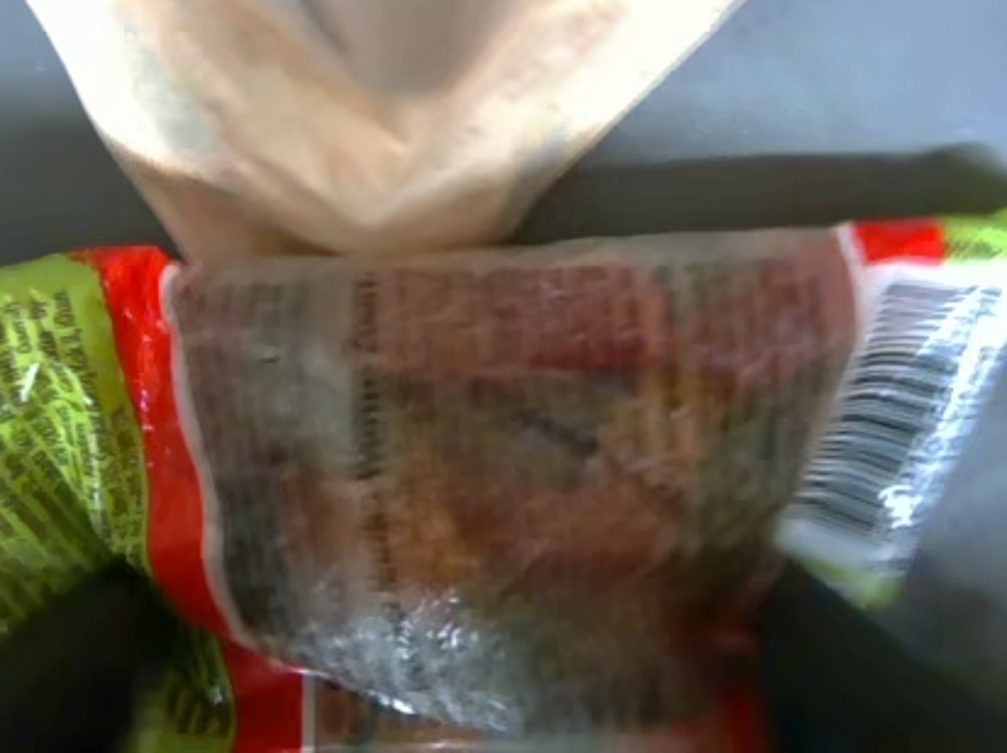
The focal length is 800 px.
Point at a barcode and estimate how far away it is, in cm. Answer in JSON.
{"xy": [900, 388], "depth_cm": 7.7}
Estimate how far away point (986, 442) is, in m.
0.095
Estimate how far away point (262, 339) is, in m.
0.073
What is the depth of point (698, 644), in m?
0.077
